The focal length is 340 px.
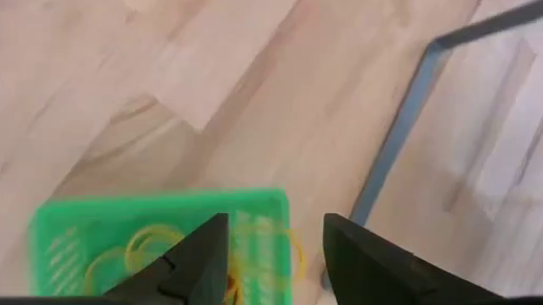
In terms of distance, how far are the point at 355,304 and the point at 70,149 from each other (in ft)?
0.518

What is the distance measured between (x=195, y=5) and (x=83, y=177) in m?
0.119

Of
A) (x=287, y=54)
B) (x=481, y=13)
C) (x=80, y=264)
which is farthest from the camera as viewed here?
(x=481, y=13)

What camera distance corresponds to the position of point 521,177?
35.7 centimetres

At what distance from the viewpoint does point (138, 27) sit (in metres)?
0.189

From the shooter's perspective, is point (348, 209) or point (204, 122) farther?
point (348, 209)

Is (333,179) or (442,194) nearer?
(333,179)

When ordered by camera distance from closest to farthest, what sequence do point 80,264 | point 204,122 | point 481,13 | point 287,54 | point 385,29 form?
point 80,264 → point 204,122 → point 287,54 → point 385,29 → point 481,13

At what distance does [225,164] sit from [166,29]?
0.284 ft

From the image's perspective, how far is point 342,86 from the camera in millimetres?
254

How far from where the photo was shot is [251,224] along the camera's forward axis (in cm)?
21.4

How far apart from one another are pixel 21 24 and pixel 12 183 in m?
0.080

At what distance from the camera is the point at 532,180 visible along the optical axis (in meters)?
0.364

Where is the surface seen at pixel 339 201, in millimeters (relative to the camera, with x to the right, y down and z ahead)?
(49, 36, 249)

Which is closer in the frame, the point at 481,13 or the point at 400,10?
the point at 400,10

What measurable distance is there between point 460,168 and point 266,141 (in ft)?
0.645

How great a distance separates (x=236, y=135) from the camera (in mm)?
214

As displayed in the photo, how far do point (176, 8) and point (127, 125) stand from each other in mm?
76

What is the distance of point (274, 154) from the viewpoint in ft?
0.741

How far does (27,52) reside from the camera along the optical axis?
0.538 ft

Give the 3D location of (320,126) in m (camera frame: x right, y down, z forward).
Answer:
(0.034, -0.018, 0.244)

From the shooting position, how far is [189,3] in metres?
0.204

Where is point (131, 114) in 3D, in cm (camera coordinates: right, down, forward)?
(-7.8, -2.1, 18.5)
